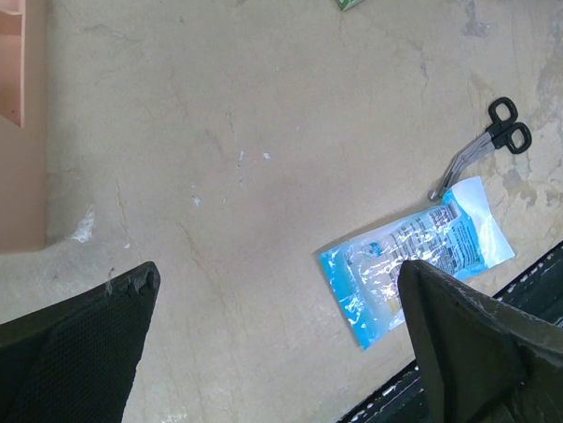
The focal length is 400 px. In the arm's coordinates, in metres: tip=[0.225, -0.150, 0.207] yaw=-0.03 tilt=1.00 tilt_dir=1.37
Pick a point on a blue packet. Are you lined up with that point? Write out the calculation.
Blue packet: at (450, 235)
Going straight down, the gripper lands at: (237, 265)
Error right in the picture ≈ 0.191 m
Error up in the picture ≈ 0.028 m
Picture right, in the arm's axes = (cos(yaw), sin(yaw)) = (cos(-0.03), sin(-0.03)) = (1.000, -0.030)
Picture up, in the arm's axes = (-sin(yaw), cos(yaw)) = (0.030, 1.000)
Move = error right × picture right + error up × picture up = 0.191 × (1.000, -0.030) + 0.028 × (0.030, 1.000) = (0.192, 0.022) m
Target = tip + move = (0.225, -0.150) + (0.192, 0.022) = (0.417, -0.128) m
Distance to move = √(0.192² + 0.022²) = 0.193 m
Lined up (within 0.02 m)? 0.193 ≥ 0.02, so no
